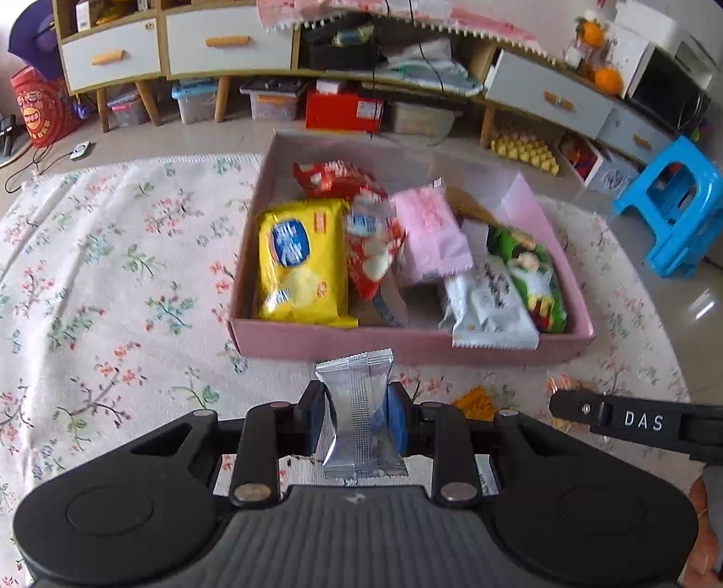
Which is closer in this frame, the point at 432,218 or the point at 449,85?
the point at 432,218

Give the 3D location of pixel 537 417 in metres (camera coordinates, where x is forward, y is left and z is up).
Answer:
(0.219, -0.128, -0.088)

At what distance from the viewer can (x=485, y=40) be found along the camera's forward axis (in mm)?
752

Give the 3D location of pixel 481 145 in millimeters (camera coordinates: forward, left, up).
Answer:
(1064, -407, 505)

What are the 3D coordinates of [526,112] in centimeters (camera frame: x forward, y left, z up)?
(89.0, -50.9, 56.5)

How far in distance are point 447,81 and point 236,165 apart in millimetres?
778

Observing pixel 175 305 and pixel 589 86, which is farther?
pixel 589 86

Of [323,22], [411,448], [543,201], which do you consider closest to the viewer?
[411,448]

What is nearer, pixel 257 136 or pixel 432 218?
pixel 432 218

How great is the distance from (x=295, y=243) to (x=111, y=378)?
0.149m

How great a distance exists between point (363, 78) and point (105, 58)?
0.780 metres

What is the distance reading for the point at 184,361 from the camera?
19.7 centimetres

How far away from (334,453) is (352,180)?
21.6cm

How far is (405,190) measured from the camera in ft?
1.079

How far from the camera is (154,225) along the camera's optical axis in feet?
0.838

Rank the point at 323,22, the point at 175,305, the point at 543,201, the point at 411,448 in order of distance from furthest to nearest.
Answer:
the point at 323,22
the point at 543,201
the point at 175,305
the point at 411,448

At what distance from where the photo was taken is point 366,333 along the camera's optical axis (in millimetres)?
186

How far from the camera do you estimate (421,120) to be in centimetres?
98.0

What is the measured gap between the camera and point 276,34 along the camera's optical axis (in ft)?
2.328

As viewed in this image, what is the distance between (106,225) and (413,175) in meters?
0.292

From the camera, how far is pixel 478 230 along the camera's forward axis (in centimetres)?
27.0

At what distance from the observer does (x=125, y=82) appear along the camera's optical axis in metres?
0.728

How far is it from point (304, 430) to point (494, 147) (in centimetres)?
120.4
